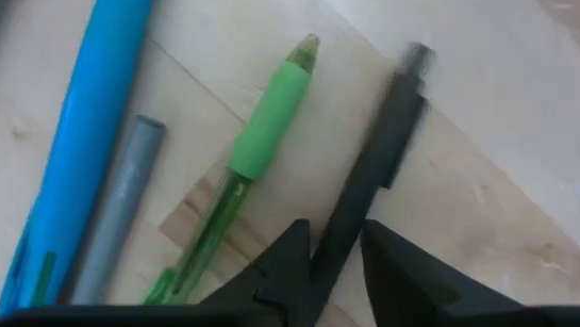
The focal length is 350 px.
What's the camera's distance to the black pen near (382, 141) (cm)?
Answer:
10.4 centimeters
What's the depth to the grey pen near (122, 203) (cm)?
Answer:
10.6 centimeters
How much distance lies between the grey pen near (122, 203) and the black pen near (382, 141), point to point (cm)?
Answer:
8.1 centimeters
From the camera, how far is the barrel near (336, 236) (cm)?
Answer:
10.4 centimeters
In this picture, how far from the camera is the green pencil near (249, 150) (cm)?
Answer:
10.2 centimeters
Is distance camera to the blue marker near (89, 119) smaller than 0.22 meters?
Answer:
yes
